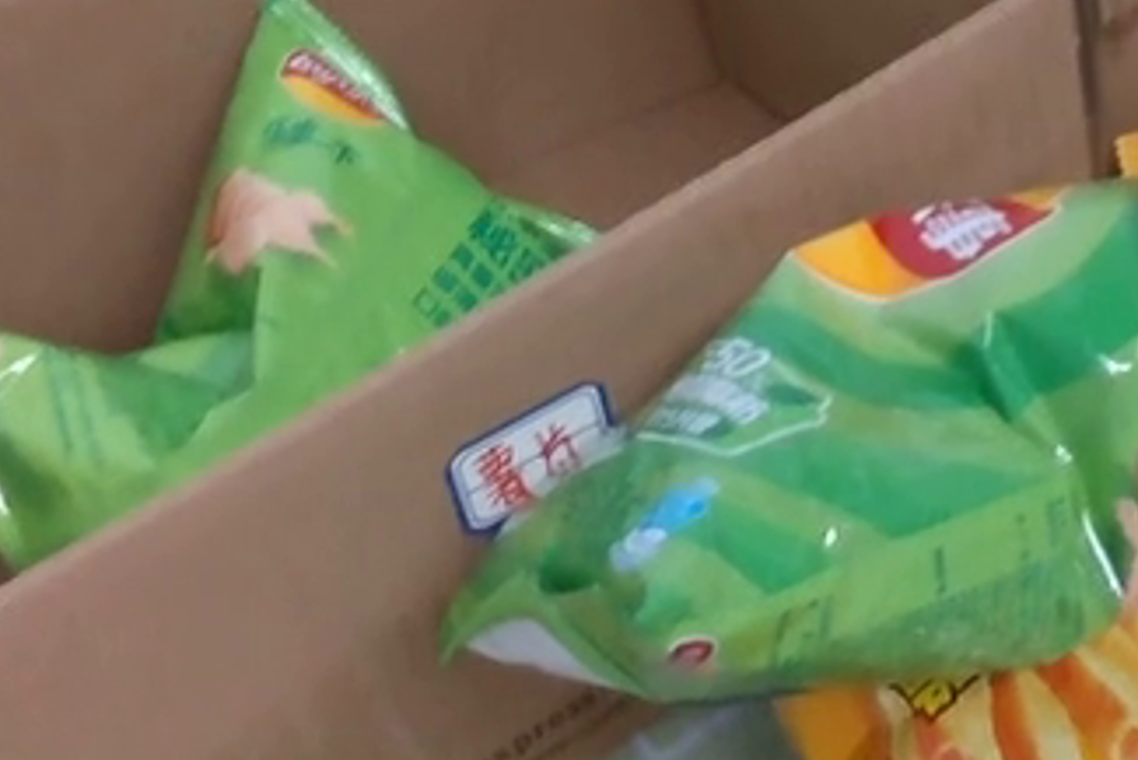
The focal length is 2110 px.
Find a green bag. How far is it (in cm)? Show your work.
Position in the image: (978, 425)
Edge pixels: (913, 216), (973, 671)
Apparent span = sqrt((973 - 913)^2 + (671 - 216)^2) = 459 px
Actual span: about 9.2 cm
Distance from the camera = focal length * actual span / apparent span = 2110 * 9.2 / 459 = 42.3 cm
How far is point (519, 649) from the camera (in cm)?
41.8
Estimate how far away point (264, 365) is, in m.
0.52
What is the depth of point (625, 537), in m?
0.34
